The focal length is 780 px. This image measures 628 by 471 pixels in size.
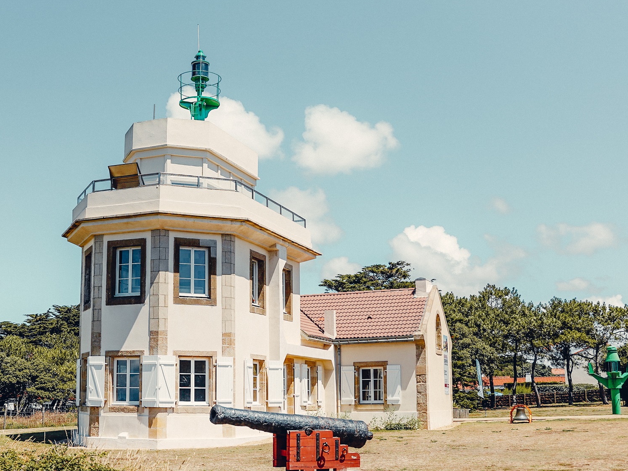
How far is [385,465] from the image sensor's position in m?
16.5

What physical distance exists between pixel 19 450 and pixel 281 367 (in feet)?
49.4

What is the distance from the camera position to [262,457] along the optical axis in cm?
1902

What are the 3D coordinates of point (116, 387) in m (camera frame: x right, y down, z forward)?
(-5.89, 4.52, 22.68)

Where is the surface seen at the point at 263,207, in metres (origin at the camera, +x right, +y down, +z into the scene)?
(-1.71, -0.90, 25.75)

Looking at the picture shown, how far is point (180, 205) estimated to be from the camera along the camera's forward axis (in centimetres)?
2293

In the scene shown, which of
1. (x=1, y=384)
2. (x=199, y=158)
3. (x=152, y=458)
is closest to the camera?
(x=152, y=458)

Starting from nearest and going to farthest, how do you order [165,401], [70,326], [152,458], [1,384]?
[152,458]
[165,401]
[1,384]
[70,326]

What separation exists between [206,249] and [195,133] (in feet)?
15.3

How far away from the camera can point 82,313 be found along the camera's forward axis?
24211 mm

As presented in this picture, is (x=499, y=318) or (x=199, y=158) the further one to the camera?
(x=499, y=318)

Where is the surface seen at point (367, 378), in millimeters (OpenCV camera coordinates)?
(2009, 5567, 30917)

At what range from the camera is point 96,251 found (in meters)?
23.3

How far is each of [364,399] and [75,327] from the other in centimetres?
3499

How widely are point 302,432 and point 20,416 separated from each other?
30.1 metres

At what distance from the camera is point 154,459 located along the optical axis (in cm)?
1588

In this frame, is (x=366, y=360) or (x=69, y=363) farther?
(x=69, y=363)

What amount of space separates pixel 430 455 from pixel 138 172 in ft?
40.9

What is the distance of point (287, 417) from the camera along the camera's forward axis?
14437 mm

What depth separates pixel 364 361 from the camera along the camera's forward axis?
1214 inches

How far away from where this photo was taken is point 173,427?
2218 cm

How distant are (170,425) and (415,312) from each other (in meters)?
12.3
